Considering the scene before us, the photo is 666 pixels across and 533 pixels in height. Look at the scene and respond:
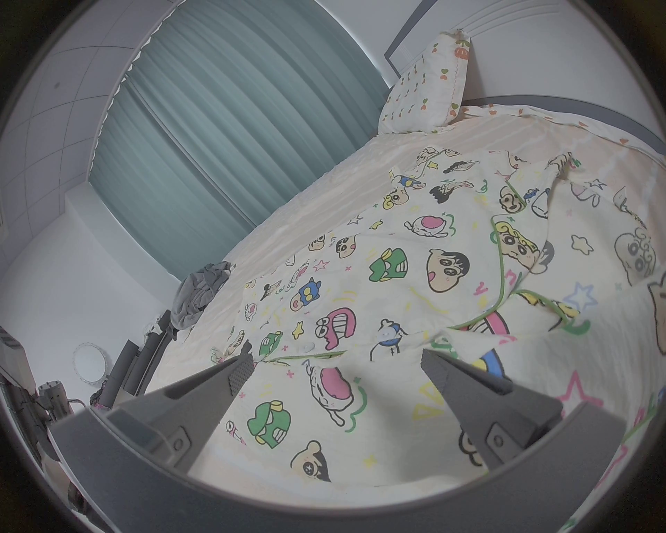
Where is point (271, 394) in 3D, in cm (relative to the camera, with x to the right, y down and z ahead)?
(-6.0, 12.6, 14.9)

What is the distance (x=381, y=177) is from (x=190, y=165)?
1819mm

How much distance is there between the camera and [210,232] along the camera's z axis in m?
1.676

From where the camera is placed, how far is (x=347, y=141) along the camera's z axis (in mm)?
1255

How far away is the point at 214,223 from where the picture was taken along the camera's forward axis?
1.622 meters

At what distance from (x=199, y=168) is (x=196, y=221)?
1.864 ft

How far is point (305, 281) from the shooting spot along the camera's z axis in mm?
269

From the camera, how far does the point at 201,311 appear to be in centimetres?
65.8

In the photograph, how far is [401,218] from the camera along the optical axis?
8.97 inches

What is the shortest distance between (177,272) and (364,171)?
2.678 metres

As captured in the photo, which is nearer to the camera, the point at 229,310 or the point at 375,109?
the point at 229,310

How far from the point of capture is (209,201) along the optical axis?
148.1 cm

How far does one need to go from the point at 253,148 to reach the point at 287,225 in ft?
3.735

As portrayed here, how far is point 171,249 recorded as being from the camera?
5.808 ft

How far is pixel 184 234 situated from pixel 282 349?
7.375 feet

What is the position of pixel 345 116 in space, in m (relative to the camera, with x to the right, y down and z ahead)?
(0.105, -1.192, 1.167)

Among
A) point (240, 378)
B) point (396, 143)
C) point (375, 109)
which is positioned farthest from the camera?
point (375, 109)

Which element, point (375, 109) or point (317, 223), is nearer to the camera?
point (317, 223)

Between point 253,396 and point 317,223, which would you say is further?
point 317,223

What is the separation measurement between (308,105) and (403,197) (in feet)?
4.674

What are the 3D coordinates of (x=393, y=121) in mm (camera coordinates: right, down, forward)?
(283, -668, 664)

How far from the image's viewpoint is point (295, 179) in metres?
1.427

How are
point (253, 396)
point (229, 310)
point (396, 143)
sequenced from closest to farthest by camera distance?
point (253, 396) → point (229, 310) → point (396, 143)
